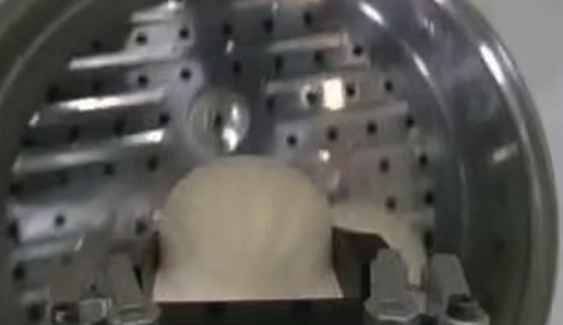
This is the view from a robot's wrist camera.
### What distance separates point (464, 314) from the camera? (Unit: millimetres) Roughly is fine. Leave out the unit.
157

### Please tell me the depth of point (371, 96) as seen from the camera. (Unit: millimetres) Roughly is fine. Leave out the unit.
358

### What's the depth of point (257, 137) in this frame? (Unit: millimetres) Roughly is fine. Leave out the unit.
347

### Could you check if point (130, 146) is closer to the camera than 200 millimeters? Reply YES or NO.
NO.

### what depth is point (407, 144) at
(Unit: millimetres) Roughly is fine. Leave out the unit.
359

### What's the spatial distance between point (257, 137) and point (453, 100)? (Unit: millimetres) Roughly is fine. Leave out the unit.
110

### Tell me the distance from the viewpoint to point (453, 100). (Unit: millimetres) Roughly is fine. Leave out the unit.
343

